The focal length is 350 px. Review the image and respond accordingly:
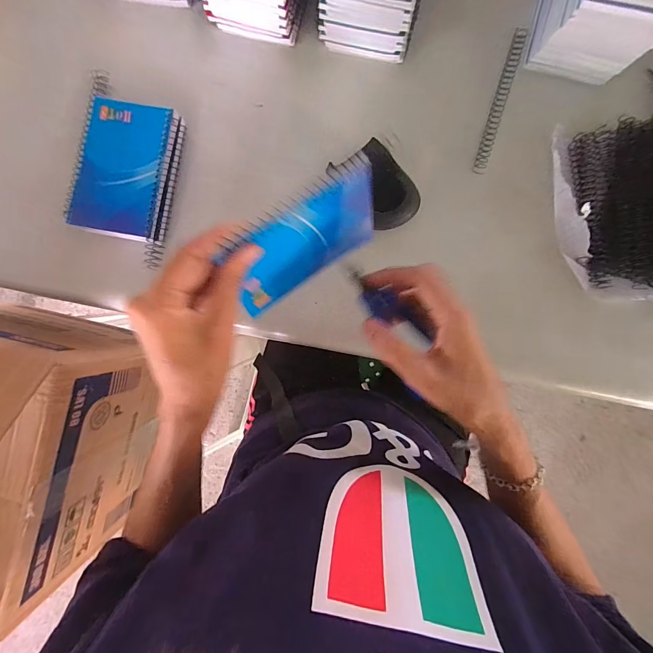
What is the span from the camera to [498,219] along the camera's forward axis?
35.2 cm

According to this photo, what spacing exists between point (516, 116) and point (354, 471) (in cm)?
37.5

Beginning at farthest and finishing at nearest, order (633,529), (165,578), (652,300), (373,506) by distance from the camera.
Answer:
1. (633,529)
2. (652,300)
3. (373,506)
4. (165,578)

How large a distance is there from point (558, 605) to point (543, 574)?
1.6cm

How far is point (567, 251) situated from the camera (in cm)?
35.7

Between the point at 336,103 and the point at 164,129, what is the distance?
175 millimetres

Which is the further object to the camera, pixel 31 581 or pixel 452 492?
pixel 31 581

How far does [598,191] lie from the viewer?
34.7cm

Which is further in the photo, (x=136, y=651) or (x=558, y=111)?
(x=558, y=111)

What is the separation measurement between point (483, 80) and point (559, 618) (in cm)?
44.9

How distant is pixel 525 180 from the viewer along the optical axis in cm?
35.3

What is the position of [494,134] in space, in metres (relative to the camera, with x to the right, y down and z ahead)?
(0.170, -0.194, 0.354)

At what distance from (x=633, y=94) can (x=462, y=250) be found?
22.2 cm

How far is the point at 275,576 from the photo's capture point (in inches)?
7.58

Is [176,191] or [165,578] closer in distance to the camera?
[165,578]

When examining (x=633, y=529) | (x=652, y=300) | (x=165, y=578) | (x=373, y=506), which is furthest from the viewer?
(x=633, y=529)

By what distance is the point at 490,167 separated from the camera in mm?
354

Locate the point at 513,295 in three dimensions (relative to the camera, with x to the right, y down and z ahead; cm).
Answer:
(19.1, -3.2, 35.7)

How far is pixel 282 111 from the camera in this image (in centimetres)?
36.6

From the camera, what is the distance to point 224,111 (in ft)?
1.211

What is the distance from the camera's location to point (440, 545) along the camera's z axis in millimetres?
228

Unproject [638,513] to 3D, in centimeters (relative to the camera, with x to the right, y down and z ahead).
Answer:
(97.7, 58.5, 109.9)

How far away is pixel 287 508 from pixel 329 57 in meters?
0.424
